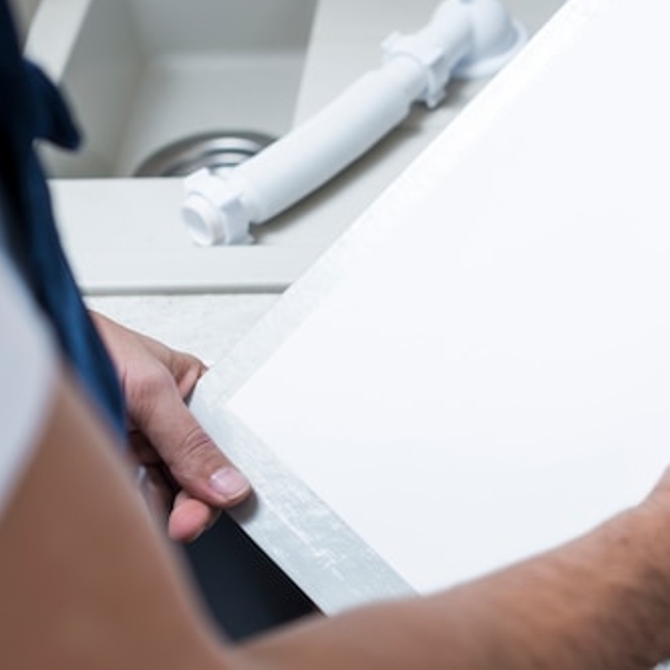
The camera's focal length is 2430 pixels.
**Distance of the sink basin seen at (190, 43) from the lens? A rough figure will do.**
161 cm, roughly.

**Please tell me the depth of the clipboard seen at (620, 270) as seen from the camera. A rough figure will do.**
Approximately 112 cm.

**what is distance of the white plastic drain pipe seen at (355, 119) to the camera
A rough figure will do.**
I'd say 132 cm.

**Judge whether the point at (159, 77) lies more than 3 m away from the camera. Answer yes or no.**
no

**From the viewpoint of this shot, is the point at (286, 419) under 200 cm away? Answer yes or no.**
yes

